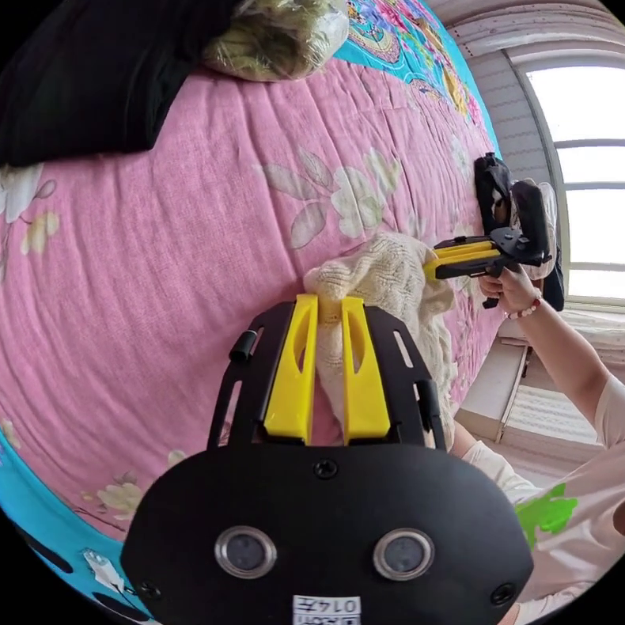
Query: From the camera's point of view, is pixel <196, 129> more than 300 mm away?
Result: no
Query: Depth to pixel <204, 119>, please. I need it in millimeters.
Result: about 139 mm
Query: How much extra distance from the camera does pixel <463, 411> have compared with pixel <208, 372>? I need it in millimeters.
Result: about 1148 mm
Query: Depth estimate for pixel <376, 96>, please. I need it in millimeters.
Result: about 236 mm
Query: I'd like the distance from the camera to pixel <223, 131>. I need it in millimeters.
Result: about 151 mm
